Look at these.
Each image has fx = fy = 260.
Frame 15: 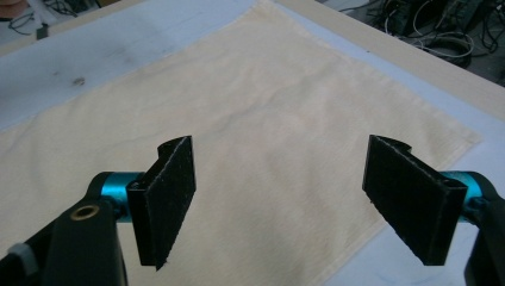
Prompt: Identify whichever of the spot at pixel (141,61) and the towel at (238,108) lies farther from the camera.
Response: the spot at pixel (141,61)

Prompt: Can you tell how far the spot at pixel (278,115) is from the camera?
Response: 285 mm

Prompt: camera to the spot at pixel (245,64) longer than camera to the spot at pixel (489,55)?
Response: no

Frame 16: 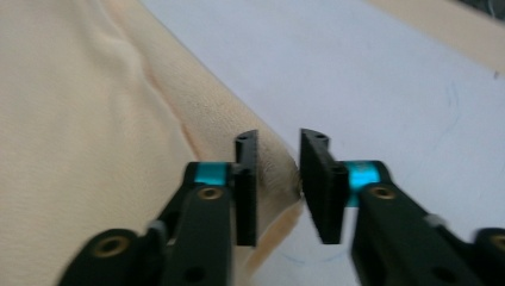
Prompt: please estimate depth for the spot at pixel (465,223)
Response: 146 mm

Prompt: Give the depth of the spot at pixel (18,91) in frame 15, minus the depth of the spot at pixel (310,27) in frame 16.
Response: 153 mm

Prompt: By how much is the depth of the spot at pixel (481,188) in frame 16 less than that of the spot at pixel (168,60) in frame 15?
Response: 219 mm

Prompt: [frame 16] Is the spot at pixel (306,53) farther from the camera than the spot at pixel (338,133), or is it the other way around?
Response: the spot at pixel (306,53)

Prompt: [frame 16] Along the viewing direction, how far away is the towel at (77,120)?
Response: 194 mm

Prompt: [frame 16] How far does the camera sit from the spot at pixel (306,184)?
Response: 102 mm

